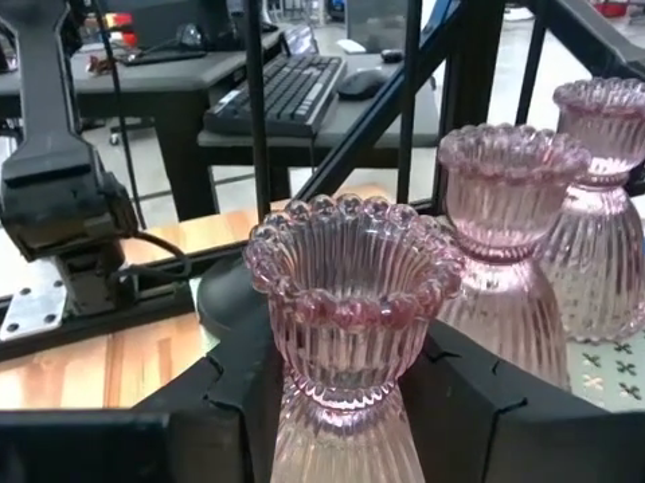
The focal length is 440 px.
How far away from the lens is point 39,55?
344 mm

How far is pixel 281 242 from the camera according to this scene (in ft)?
0.285

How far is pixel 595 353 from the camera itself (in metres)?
0.175

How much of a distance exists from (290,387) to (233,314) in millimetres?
93

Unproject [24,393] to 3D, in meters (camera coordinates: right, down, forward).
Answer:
(-0.236, 0.121, 0.329)

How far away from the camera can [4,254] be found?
2038 millimetres

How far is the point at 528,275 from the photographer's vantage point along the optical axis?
0.133m

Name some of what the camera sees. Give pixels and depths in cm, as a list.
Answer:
- pink holder [351,315]: 6.8 cm

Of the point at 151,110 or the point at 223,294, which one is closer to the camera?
the point at 223,294

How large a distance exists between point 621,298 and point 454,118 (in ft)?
0.860

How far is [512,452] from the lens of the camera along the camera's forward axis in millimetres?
57

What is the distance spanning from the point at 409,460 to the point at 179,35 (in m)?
0.838

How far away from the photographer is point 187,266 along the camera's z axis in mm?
430

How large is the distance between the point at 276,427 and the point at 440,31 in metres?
0.352

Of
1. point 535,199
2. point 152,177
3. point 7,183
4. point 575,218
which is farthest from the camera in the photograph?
point 152,177

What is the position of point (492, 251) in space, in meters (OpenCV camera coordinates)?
(0.050, 0.003, 0.132)

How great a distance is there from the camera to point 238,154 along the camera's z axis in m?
0.643

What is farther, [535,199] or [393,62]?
[393,62]
